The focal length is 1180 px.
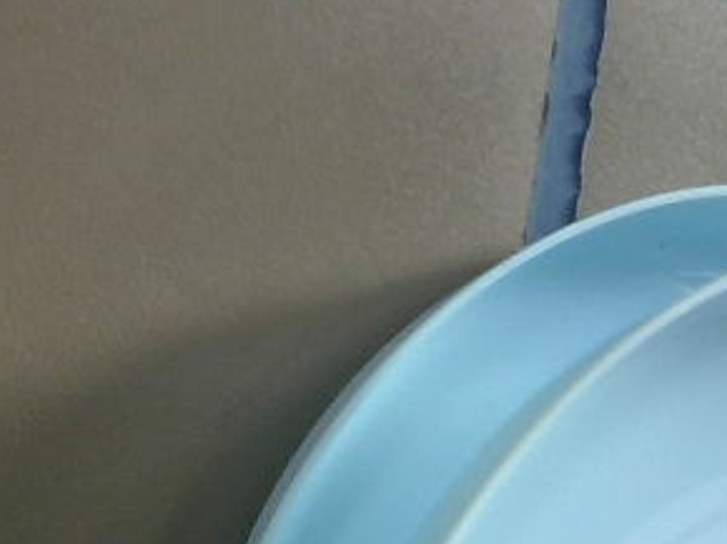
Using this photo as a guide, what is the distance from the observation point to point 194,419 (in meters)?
0.17

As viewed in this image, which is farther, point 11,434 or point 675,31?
point 675,31

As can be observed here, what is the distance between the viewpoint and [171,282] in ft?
0.56

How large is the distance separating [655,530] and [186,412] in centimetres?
7.5

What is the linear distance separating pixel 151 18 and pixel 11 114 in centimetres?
2.4

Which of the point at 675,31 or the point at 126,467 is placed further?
the point at 675,31

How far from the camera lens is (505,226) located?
0.640 ft

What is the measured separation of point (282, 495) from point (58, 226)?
0.174 ft

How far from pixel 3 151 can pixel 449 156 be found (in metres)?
0.07

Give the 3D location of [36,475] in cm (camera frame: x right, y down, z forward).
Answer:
(-4.7, 2.9, 16.4)

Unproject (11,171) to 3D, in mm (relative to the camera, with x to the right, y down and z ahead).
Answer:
(-48, -14, 159)

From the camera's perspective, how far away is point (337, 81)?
179mm

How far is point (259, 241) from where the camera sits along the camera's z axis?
176mm

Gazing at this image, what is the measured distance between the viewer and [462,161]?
0.19 meters

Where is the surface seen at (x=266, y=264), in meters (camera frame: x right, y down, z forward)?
(-0.014, -0.001, 0.177)

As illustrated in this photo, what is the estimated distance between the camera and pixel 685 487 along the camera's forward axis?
7.40 inches

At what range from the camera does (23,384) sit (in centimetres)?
16.2

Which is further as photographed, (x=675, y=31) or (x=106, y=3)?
(x=675, y=31)

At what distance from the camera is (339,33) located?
17.9cm

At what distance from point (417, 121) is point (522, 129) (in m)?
0.02

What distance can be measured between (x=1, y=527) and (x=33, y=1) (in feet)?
0.24
